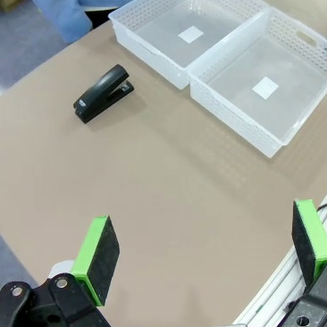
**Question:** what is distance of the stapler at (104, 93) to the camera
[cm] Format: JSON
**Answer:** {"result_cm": 56.2}

